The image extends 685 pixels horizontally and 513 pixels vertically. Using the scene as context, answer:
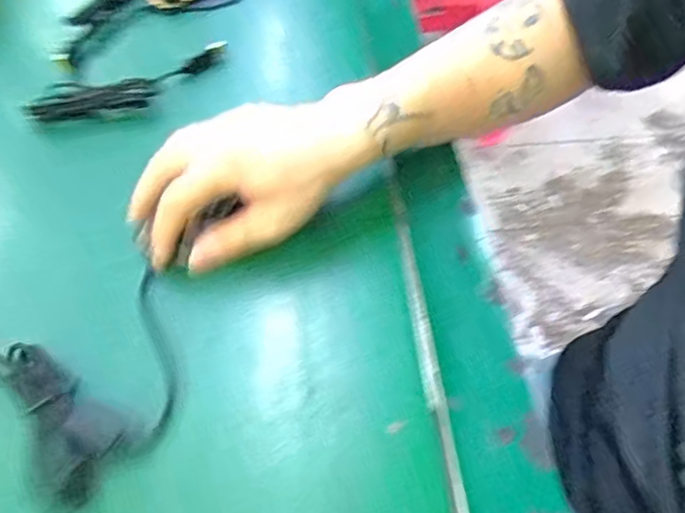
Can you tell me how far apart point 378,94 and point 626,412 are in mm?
253

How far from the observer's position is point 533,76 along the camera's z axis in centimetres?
37.8

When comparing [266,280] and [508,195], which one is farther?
[508,195]

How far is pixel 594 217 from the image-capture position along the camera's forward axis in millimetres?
1390

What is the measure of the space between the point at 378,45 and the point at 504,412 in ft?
2.067

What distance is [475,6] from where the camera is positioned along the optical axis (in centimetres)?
132.2

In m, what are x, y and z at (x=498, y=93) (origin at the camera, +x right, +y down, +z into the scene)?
(0.107, -0.112, 0.379)

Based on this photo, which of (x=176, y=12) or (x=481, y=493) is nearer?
(x=481, y=493)

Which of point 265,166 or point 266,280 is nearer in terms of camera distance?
point 265,166

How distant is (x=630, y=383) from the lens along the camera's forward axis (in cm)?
34.4

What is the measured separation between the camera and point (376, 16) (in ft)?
2.540

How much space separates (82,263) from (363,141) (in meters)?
0.239

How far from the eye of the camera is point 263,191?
341mm

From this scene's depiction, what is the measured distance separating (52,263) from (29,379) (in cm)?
13.9

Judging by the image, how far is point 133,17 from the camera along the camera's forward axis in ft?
1.842

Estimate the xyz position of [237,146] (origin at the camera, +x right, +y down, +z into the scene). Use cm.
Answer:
(-6.5, -6.8, 34.9)

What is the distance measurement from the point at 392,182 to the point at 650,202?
1265mm

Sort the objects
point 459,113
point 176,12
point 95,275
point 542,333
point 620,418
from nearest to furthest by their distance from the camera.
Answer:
1. point 620,418
2. point 459,113
3. point 95,275
4. point 176,12
5. point 542,333

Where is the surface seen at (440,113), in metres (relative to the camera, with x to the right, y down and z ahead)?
(0.065, -0.095, 0.368)

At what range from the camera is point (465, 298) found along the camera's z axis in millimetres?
344

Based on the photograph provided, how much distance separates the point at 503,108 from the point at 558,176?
1206 mm

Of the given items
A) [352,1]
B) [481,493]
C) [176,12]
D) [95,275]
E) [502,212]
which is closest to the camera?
[481,493]

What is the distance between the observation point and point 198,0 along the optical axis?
57.8cm
